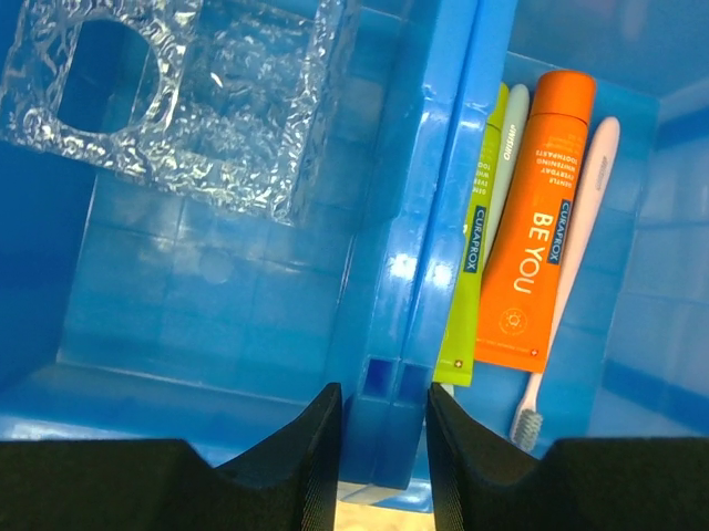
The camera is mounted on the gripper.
In this picture, how far from the camera is pixel [115, 335]? A rough figure will do.
24 centimetres

From the camera's point of view, is pixel [156, 370] more than 60 centimetres away? Yes or no?
no

Is pixel [372, 424] or pixel [160, 410] the nearer one?
pixel [372, 424]

For this image, determine the depth of pixel [195, 398]. A rough figure will do.
23 centimetres

Measure pixel [115, 335] to pixel [195, 398], straight line. A rough figure will do.
5 centimetres

